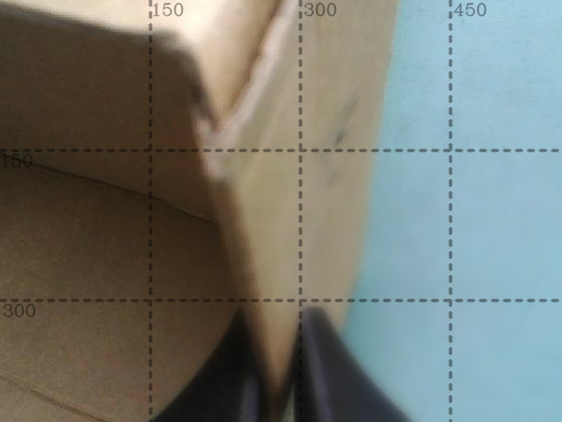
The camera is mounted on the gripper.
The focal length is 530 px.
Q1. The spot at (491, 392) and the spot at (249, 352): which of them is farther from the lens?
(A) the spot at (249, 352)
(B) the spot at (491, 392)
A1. B

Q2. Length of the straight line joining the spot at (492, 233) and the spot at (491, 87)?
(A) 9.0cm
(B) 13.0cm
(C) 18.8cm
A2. A

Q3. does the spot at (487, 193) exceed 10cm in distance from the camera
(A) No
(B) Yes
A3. B

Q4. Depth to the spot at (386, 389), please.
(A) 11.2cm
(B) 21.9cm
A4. B

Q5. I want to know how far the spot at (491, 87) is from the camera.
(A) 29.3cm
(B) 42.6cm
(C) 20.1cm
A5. A

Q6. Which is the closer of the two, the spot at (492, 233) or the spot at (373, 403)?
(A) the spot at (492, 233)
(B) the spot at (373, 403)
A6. B

